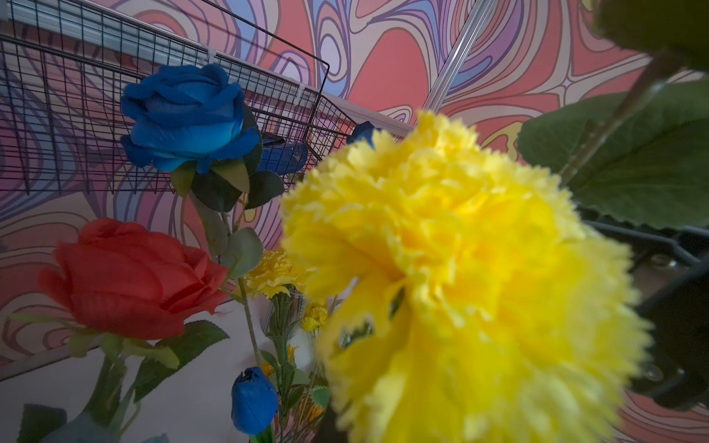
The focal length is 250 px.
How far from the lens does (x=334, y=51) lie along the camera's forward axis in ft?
1.509

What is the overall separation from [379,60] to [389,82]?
0.063 metres

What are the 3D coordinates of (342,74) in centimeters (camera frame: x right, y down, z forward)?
(-2.6, -27.0, 49.8)

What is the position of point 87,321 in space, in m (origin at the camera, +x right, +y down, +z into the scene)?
(-0.134, 0.048, 0.123)

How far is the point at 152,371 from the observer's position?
13.4cm

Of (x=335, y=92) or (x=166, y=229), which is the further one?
(x=335, y=92)

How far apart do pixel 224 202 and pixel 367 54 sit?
0.474m

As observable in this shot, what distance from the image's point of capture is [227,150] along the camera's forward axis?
148 mm

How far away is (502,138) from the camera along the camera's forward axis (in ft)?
2.065

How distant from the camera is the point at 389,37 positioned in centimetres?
52.2

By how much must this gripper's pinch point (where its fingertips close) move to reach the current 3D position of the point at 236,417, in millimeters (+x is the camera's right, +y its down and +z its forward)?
(-86, 83, 82)

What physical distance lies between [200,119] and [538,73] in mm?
719

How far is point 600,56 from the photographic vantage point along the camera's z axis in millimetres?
503

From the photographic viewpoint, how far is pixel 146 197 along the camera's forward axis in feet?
1.226

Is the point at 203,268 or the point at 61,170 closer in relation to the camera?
the point at 203,268

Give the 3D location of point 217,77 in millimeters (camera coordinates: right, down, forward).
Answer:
(-84, -80, 150)

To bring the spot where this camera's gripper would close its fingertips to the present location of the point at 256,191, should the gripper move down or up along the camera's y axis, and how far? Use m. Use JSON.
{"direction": "up", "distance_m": 0.068}

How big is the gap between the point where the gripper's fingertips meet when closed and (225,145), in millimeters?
132

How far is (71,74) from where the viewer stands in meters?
0.259

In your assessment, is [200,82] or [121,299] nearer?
[121,299]

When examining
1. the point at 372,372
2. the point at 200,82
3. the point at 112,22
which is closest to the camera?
the point at 372,372

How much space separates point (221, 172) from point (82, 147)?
0.300 metres

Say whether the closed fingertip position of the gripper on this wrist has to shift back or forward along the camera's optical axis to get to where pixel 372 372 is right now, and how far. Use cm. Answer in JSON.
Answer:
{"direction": "back", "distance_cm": 3.5}

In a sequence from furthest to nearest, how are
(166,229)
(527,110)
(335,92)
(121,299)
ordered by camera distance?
(527,110) → (335,92) → (166,229) → (121,299)

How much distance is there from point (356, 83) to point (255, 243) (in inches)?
17.88

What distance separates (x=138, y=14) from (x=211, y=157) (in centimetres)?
27.3

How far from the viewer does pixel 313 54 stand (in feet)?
1.437
